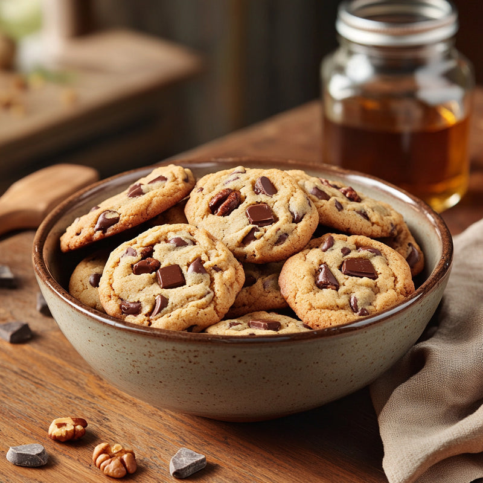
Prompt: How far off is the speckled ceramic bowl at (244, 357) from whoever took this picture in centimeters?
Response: 51.0

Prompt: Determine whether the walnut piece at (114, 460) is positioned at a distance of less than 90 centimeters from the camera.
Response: Yep

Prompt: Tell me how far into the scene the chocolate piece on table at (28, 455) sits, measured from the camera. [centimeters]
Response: 54.1

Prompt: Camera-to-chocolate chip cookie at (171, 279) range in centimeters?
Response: 55.3

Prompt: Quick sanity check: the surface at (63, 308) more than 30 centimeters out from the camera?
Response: Yep

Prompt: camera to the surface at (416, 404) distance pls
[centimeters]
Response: 56.6

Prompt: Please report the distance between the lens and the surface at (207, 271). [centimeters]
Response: 55.3

